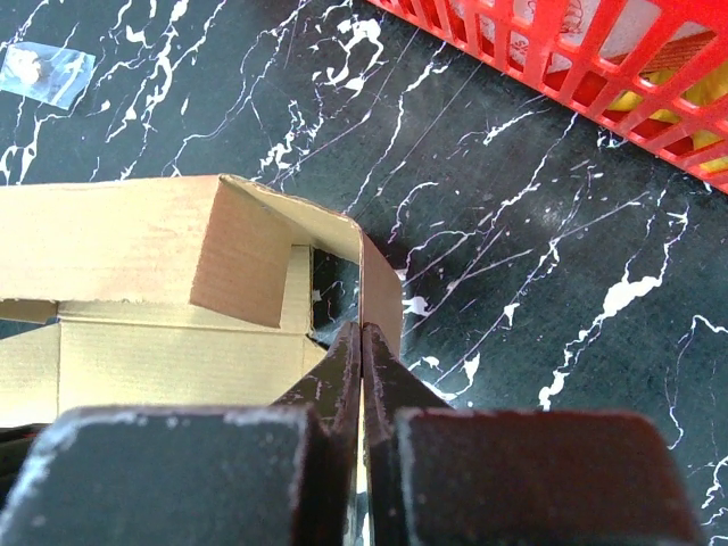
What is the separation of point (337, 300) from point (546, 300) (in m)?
0.107

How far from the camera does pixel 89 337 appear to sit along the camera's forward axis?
256mm

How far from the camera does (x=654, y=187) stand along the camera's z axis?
20.6cm

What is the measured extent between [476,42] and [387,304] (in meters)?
0.121

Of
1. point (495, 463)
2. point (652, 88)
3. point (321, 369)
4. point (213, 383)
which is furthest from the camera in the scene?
point (213, 383)

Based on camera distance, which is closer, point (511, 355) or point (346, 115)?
point (511, 355)

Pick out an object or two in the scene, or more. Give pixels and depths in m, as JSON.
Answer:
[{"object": "box", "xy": [137, 245], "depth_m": 0.157}]

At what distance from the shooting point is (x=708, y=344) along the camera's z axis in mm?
200

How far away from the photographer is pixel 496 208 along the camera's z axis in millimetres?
224

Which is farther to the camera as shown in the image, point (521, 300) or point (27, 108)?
point (27, 108)

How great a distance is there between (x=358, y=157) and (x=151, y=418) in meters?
0.221

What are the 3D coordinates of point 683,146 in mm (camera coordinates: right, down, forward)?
(130, -55, 183)

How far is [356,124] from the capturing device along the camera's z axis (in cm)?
24.2

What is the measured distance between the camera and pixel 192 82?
268mm

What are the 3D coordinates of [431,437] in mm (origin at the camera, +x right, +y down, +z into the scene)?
(5, 12, 33)

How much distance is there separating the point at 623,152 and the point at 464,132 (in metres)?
0.076

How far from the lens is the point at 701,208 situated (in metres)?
0.201

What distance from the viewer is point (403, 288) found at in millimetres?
234
